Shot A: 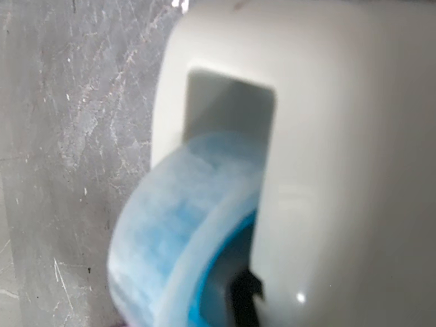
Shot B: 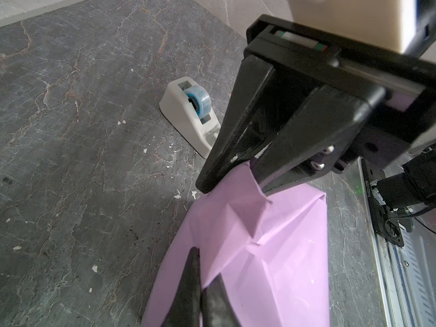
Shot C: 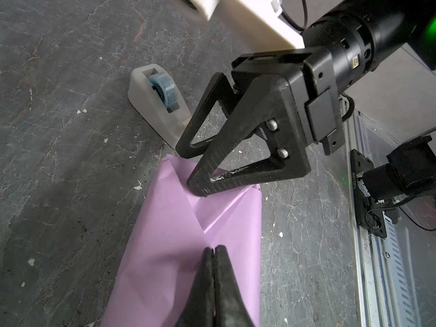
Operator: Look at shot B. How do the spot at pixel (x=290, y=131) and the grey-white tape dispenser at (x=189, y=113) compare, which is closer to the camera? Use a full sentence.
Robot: Comparing the spot at pixel (x=290, y=131) and the grey-white tape dispenser at (x=189, y=113), the smaller distance from the camera belongs to the spot at pixel (x=290, y=131).
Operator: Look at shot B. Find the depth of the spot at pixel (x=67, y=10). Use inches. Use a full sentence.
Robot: The spot at pixel (x=67, y=10) is at a depth of 11.3 inches.
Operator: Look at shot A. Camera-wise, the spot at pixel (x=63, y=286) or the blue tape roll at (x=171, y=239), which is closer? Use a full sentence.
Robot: Comparing how far the spot at pixel (x=63, y=286) and the blue tape roll at (x=171, y=239) are from the camera, the nearer is the blue tape roll at (x=171, y=239).
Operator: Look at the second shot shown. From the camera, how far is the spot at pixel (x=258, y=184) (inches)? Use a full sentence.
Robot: The depth of the spot at pixel (x=258, y=184) is 3.7 inches.
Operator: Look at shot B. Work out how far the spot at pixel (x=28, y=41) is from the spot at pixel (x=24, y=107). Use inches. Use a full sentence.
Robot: From the spot at pixel (x=28, y=41) to the spot at pixel (x=24, y=107) it is 4.5 inches.
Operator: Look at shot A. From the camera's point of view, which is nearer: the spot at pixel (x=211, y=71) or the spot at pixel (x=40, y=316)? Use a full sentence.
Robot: Of the spot at pixel (x=40, y=316) and the spot at pixel (x=211, y=71), the one nearer the lens is the spot at pixel (x=211, y=71).
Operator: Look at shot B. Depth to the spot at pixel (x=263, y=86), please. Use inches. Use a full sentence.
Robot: The scene depth at the spot at pixel (x=263, y=86) is 3.9 inches.
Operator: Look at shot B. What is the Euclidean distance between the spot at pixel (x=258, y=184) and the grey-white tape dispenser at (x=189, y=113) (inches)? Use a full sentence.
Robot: The actual distance between the spot at pixel (x=258, y=184) and the grey-white tape dispenser at (x=189, y=113) is close to 7.7 inches.
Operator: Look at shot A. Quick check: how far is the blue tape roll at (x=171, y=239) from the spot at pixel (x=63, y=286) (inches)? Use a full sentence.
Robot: The segment joining the blue tape roll at (x=171, y=239) and the spot at pixel (x=63, y=286) has a length of 14.3 inches.
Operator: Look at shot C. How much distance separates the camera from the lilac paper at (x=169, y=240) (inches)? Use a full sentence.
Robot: Looking through the camera, the lilac paper at (x=169, y=240) is about 4.1 inches away.
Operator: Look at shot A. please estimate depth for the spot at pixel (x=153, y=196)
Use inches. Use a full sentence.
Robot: The camera sees the spot at pixel (x=153, y=196) at a depth of 2.6 inches.
